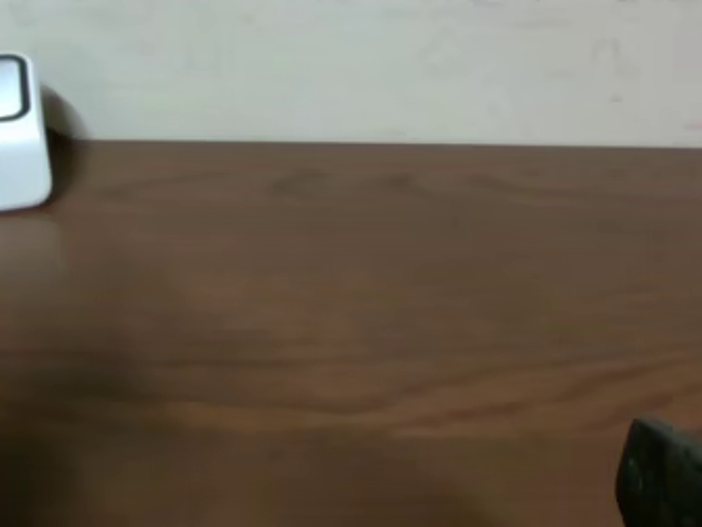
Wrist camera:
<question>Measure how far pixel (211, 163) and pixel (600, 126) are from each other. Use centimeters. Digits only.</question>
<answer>34.8</answer>
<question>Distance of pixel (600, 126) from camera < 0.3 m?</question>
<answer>No</answer>
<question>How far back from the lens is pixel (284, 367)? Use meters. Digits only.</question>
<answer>0.360</answer>
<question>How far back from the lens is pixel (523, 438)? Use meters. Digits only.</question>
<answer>0.333</answer>
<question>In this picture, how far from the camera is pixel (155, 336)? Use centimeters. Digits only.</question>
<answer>37.2</answer>
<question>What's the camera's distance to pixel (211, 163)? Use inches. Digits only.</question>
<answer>22.1</answer>
